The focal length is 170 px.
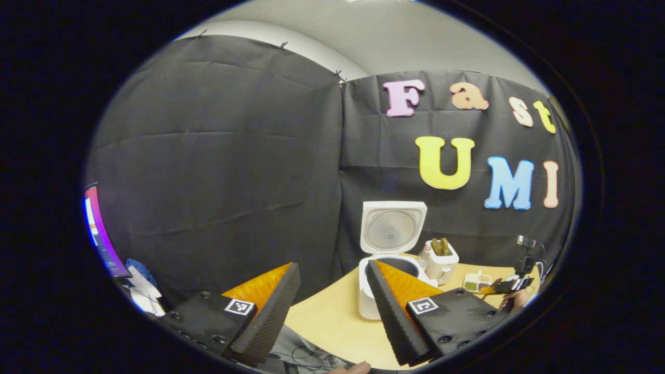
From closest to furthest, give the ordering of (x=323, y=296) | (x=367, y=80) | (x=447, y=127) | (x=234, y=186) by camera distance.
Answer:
(x=323, y=296)
(x=234, y=186)
(x=447, y=127)
(x=367, y=80)

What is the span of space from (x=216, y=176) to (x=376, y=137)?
3.243 feet

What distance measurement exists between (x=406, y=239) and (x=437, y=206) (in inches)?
15.34

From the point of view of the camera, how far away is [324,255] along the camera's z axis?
1.132 meters

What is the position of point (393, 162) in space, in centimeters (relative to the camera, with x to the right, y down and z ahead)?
(38.0, -19.7, 100.8)

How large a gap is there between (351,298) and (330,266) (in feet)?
2.224

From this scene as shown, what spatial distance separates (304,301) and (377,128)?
1.211m

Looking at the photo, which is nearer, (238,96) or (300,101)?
(238,96)

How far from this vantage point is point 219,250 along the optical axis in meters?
0.566

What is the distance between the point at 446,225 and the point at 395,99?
1.015 metres

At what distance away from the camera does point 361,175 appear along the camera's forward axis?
1.139m

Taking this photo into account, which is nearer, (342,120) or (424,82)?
(424,82)

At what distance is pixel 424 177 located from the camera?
0.890 metres

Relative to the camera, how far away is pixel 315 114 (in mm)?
985

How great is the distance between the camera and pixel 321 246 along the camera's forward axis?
1102mm

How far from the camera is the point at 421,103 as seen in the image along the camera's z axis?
0.854 meters

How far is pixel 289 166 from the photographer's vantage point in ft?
2.858

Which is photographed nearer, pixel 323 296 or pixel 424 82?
pixel 323 296

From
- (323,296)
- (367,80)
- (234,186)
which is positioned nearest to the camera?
(323,296)

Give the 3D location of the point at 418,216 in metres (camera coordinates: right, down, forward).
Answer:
(0.334, 0.122, 0.590)

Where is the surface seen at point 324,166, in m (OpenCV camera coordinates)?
(-0.061, -0.176, 1.091)

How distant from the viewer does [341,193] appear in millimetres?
1246

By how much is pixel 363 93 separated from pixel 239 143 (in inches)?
40.38
